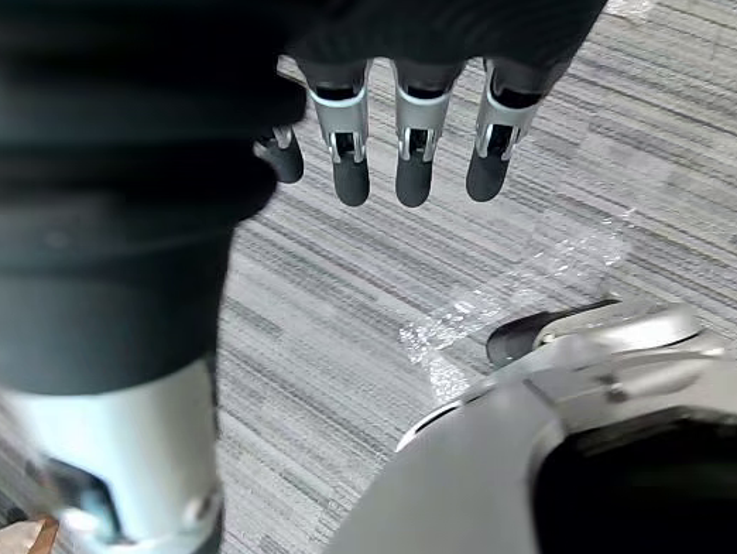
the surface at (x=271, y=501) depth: 66.2 centimeters
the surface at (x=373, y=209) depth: 66.4 centimeters
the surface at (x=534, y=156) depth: 61.0 centimeters
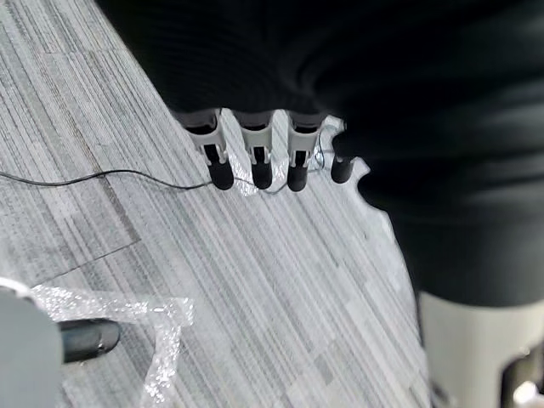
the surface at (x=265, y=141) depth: 15.4 centimeters
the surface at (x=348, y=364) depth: 71.0 centimeters
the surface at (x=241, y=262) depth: 65.0 centimeters
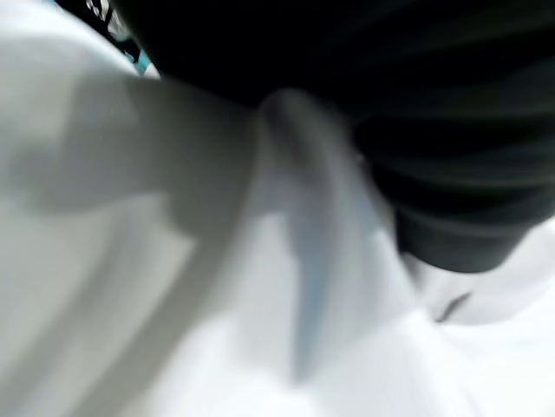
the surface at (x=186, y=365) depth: 6.2 centimeters
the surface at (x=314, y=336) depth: 7.1 centimeters
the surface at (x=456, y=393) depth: 7.1 centimeters
